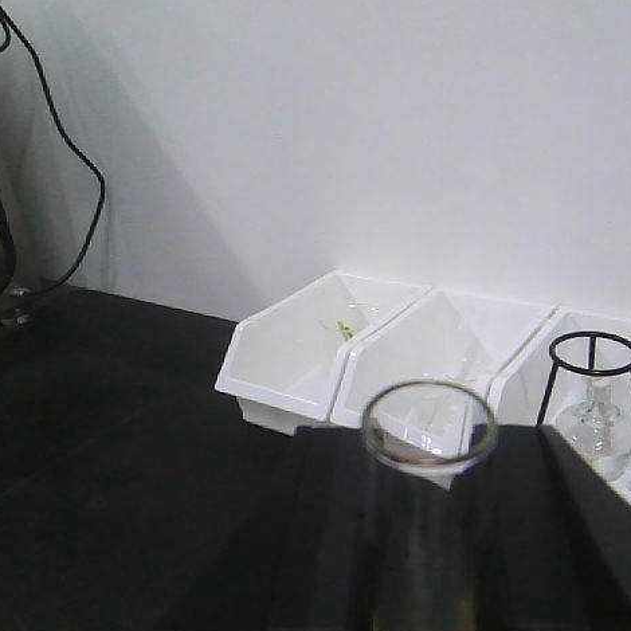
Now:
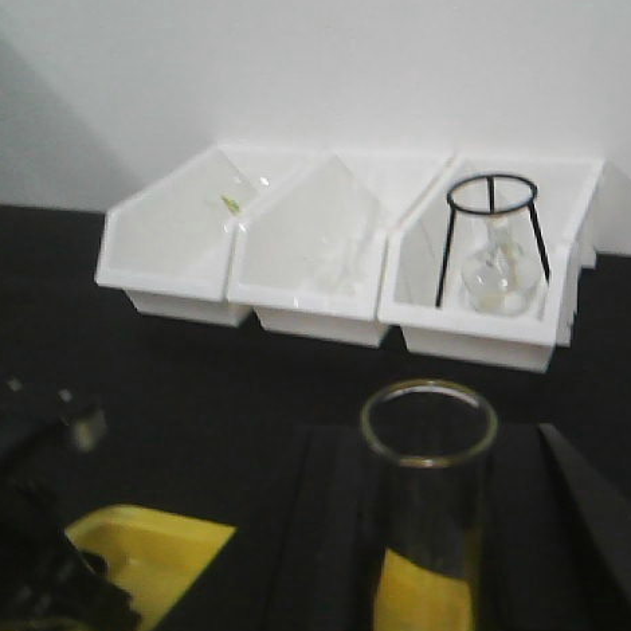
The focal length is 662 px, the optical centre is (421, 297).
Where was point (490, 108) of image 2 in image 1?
[597, 270]
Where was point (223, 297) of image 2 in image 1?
[327, 418]
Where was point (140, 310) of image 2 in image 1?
[247, 419]
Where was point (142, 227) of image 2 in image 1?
[262, 341]
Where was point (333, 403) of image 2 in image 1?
hidden
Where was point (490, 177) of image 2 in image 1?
[593, 335]
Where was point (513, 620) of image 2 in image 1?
on the gripper
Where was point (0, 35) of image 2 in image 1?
[169, 160]
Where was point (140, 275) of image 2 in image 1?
[254, 387]
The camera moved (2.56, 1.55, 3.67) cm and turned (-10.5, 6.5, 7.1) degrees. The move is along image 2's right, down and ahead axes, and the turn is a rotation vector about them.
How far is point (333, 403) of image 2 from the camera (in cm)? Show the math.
Match in image 1: hidden, so can't triangulate
Depth: about 57.0 cm
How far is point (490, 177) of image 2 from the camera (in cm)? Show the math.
Match in image 1: (593, 335)
Lens distortion: small
Without the rotation = (593, 335) rotated by (10.5, -6.5, -7.1) degrees = (512, 197)
Parallax in x = 512 - 490 = 22 px
Pixels from centre = 512 - 421 = 91 px
Depth = (focal length * move right - pixels from centre * move ahead) / parallax = (662 * 2.56 - 91 * 3.67) / 22 = (1694.72 - 333.97) / 22 = 1360.75 / 22 = 61.9 cm
